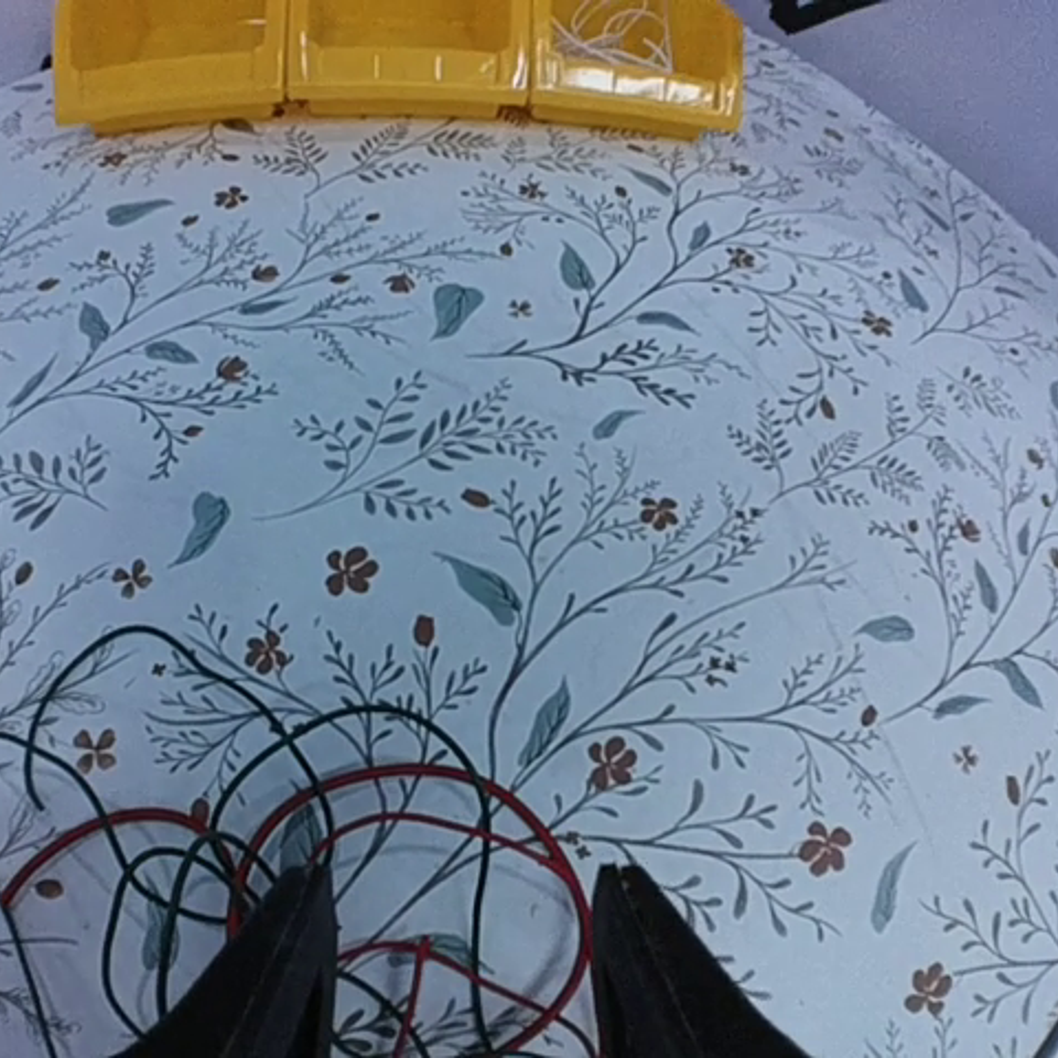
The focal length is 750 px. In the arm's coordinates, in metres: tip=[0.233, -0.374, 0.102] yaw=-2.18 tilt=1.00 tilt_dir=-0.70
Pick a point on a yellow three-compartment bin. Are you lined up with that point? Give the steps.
Yellow three-compartment bin: at (139, 65)
Where the gripper would land, going straight down: (416, 914)
Gap right in the picture: about -0.152 m
Gap up in the picture: about 0.339 m
Picture right, in the arm's axes = (cos(yaw), sin(yaw)) = (cos(-2.18), sin(-2.18)) = (-0.572, -0.820)
Picture up, in the arm's axes = (-sin(yaw), cos(yaw)) = (0.820, -0.572)
Move = gap right * picture right + gap up * picture up = -0.152 * (-0.572, -0.820) + 0.339 * (0.820, -0.572) = (0.365, -0.069) m
New position = tip + move = (0.233, -0.374) + (0.365, -0.069) = (0.598, -0.443) m
Distance to move = sqrt(0.365^2 + (-0.069)^2) = 0.371 m
Lined up (within 0.02 m)? 0.371 >= 0.02, so no
